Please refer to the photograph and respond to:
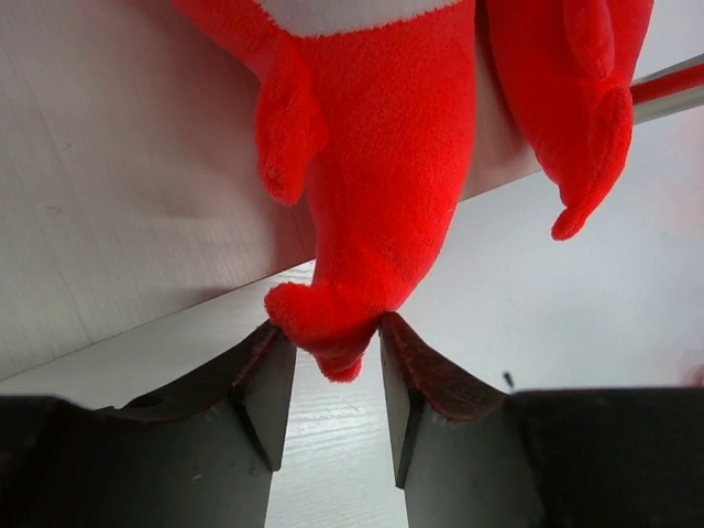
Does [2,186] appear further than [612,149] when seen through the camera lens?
No

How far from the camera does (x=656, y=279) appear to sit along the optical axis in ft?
1.383

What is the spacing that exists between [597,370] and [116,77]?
39.9cm

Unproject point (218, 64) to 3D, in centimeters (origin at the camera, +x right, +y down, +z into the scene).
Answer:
(-4.9, -7.4, 15.4)

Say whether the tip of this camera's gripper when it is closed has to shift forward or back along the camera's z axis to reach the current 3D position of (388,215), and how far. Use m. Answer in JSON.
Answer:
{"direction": "back", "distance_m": 0.022}

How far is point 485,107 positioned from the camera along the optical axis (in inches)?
8.67

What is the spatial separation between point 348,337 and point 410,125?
0.065 metres

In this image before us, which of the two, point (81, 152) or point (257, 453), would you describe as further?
point (81, 152)

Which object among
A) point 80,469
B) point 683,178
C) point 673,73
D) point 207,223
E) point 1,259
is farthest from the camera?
point 683,178

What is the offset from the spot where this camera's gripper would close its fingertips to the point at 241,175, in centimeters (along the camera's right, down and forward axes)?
(-3.6, -5.1, 0.8)

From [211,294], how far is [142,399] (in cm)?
8.1

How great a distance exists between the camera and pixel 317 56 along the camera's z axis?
111 millimetres

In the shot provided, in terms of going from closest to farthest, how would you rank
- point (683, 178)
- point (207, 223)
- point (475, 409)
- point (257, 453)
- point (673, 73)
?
point (475, 409) → point (257, 453) → point (207, 223) → point (673, 73) → point (683, 178)

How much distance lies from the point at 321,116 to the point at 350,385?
17.2 centimetres

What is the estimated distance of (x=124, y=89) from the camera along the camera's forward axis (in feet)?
0.456

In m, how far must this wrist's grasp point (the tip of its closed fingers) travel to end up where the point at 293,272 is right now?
0.087

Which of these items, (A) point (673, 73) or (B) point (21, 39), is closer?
(B) point (21, 39)

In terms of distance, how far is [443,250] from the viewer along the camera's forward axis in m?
0.286

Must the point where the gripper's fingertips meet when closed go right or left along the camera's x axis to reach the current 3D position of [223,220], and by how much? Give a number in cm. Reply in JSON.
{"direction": "left", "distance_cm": 4.1}

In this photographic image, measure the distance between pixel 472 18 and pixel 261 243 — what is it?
0.103m

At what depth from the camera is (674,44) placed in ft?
1.478

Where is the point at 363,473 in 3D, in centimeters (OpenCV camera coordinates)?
(0.5, 12.0, 25.3)

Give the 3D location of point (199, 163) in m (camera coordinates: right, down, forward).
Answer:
(-0.055, -0.038, 0.150)

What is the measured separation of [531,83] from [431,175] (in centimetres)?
10.2

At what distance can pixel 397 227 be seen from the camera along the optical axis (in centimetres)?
12.9

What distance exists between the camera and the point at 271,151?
0.106m

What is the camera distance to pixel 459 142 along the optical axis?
0.437 feet
